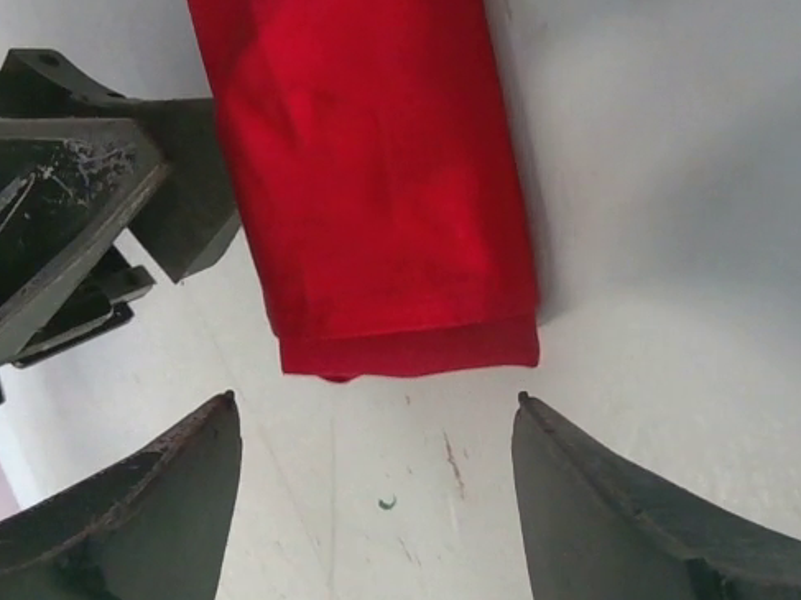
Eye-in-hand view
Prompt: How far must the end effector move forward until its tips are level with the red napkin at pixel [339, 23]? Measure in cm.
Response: Approx. 8.0 cm

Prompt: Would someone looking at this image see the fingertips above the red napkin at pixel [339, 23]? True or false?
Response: False

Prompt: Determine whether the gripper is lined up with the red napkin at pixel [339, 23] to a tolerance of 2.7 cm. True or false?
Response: False

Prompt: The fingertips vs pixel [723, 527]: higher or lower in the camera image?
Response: Higher

